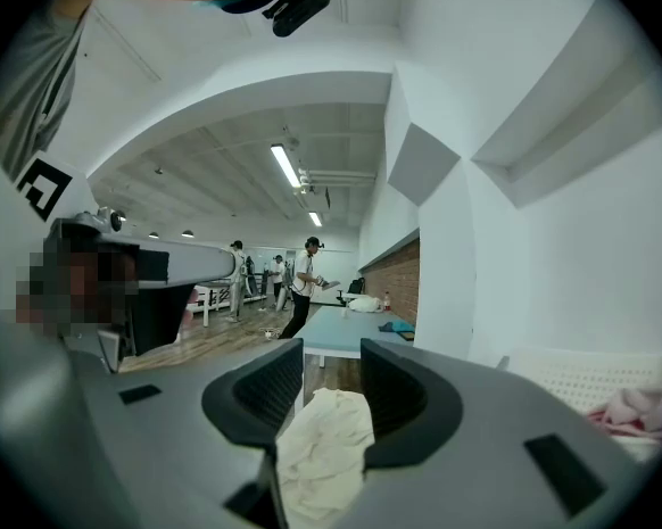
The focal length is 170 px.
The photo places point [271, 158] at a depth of 281 cm.
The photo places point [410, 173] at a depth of 64 cm.
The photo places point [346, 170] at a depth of 288 cm.
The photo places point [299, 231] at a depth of 497 cm.
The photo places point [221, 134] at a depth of 203 cm.
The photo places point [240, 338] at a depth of 236 cm.
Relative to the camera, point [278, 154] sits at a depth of 219 cm.
